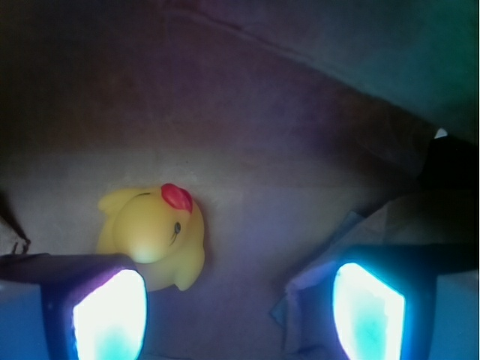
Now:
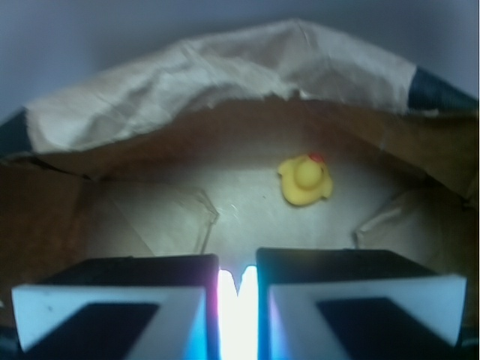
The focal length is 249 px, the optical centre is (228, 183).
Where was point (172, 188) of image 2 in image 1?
out of view
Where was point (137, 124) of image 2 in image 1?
moved
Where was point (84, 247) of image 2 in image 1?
out of view
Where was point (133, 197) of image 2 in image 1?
out of view
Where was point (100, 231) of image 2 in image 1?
out of view
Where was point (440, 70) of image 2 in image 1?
out of view
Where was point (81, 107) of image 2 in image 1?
out of view
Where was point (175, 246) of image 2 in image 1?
out of view
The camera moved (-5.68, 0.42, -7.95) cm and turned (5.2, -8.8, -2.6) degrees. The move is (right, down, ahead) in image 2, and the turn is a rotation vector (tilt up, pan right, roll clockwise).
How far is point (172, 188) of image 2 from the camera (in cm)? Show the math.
Same point in image 1: out of view, so can't triangulate
Depth ≈ 17.8 cm
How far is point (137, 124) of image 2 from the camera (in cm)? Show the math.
Same point in image 1: it moved, so can't triangulate
Depth ≈ 8.6 cm
